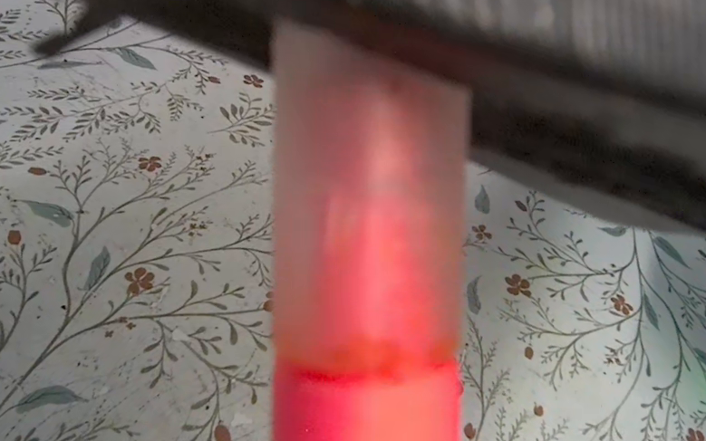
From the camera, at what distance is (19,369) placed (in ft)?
0.901

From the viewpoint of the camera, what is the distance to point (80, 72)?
42.8cm

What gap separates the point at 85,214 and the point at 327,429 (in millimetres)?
333

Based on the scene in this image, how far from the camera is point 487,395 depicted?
337 mm

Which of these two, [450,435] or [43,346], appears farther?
[43,346]

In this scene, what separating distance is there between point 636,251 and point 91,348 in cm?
38.6

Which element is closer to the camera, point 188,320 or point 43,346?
point 43,346

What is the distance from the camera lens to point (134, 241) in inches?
13.47

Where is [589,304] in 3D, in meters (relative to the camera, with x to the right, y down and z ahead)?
(0.159, 0.053, 0.412)

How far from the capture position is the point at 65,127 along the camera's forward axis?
38.9cm

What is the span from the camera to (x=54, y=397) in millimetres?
270

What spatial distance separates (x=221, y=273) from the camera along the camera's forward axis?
0.344m

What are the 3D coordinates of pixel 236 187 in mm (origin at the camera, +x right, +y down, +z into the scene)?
(-75, -20, 394)

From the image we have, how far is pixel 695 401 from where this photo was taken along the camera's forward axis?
1.240 feet

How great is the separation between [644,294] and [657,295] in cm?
1.2

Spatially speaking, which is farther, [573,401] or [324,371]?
[573,401]

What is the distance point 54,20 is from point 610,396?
0.459m

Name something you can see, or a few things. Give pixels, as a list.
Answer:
- translucent cap [369, 194]
